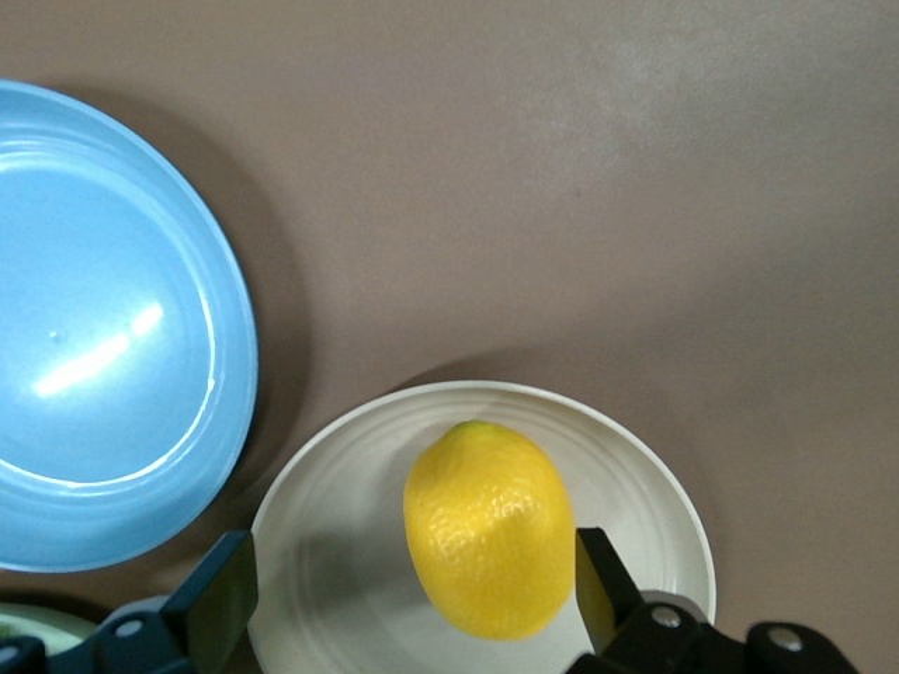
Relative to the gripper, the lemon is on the right.
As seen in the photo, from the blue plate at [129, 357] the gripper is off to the right.
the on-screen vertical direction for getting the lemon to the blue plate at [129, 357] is up
